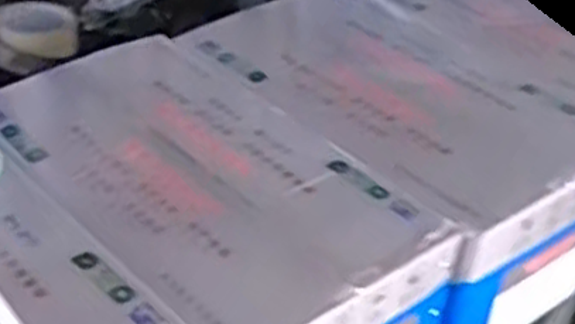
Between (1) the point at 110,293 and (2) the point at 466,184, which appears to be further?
(2) the point at 466,184

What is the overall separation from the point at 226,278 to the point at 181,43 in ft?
1.128

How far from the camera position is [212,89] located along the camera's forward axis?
87.1cm

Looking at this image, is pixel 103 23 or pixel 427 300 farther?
pixel 103 23

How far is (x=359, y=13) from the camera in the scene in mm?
1011

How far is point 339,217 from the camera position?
724 millimetres

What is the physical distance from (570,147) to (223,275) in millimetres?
337

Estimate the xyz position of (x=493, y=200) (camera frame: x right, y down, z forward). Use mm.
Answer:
(163, 30, 764)

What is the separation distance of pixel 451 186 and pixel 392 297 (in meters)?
0.120

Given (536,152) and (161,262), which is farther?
(536,152)

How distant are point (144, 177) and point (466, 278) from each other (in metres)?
0.270

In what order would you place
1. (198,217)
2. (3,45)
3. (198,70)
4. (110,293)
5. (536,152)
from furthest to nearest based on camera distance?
(3,45)
(198,70)
(536,152)
(198,217)
(110,293)

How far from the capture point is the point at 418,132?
2.725 ft

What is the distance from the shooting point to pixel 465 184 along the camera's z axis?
2.540 ft

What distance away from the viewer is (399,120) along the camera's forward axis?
2.763ft

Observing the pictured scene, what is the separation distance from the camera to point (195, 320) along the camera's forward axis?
2.073 ft

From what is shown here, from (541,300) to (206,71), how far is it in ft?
1.216

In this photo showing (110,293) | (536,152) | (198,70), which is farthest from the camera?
(198,70)

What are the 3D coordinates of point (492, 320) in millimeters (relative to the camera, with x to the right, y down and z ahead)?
(175, 135, 818)

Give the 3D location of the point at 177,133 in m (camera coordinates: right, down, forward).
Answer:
(-0.095, -0.024, 0.812)

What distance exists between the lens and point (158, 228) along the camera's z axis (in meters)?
0.711

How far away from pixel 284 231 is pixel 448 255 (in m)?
0.128

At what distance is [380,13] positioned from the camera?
1013mm
